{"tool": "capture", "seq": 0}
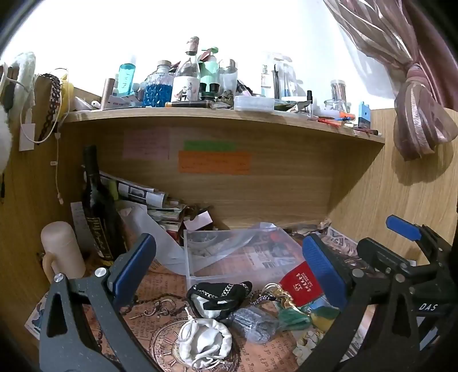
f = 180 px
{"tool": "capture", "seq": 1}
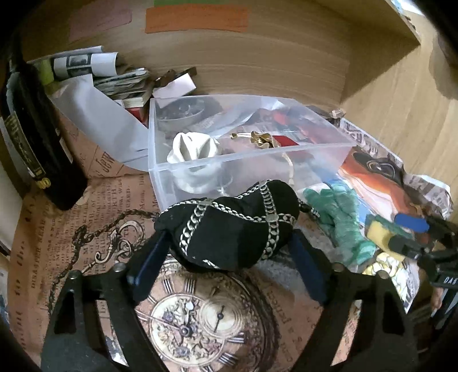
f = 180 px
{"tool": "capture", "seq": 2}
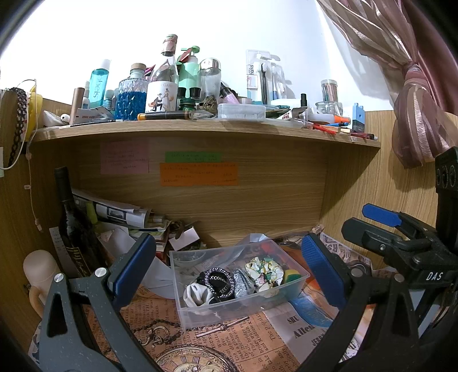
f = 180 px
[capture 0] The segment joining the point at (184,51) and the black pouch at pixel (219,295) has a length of 429 mm.
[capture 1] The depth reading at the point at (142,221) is 169 mm.
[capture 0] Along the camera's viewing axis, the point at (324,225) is 564 mm out.
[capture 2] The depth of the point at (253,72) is 378 mm.
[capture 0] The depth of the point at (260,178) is 524 mm.
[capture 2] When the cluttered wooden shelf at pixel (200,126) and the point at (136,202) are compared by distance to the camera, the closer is the cluttered wooden shelf at pixel (200,126).
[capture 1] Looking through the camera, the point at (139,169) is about 209 mm away.
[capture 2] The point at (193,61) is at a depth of 317 mm.
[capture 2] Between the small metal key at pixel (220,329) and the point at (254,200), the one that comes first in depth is the small metal key at pixel (220,329).
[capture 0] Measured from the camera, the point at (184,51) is 270 mm away.
